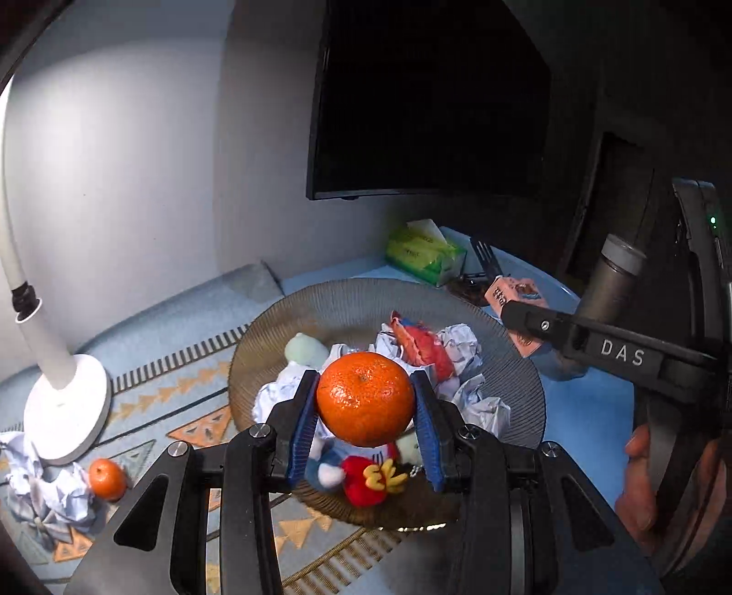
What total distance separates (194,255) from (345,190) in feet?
0.72

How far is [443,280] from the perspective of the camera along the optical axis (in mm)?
499

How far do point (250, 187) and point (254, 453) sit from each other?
0.36 m

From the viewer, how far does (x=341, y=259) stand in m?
0.53

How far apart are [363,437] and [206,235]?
34.9 centimetres

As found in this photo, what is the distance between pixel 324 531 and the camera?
0.530ft

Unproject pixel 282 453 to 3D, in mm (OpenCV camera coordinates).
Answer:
(-23, 41, 69)

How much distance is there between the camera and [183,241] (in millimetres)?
311

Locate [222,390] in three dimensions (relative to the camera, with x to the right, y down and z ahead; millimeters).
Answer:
(-148, 89, 260)

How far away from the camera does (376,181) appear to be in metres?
0.35

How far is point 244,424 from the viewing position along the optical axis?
6.53 inches

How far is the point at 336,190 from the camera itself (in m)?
0.32

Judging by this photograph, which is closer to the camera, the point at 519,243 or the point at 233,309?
the point at 233,309

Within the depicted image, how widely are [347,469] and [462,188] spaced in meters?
0.51

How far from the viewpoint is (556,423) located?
259 millimetres

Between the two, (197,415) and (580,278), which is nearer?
(197,415)
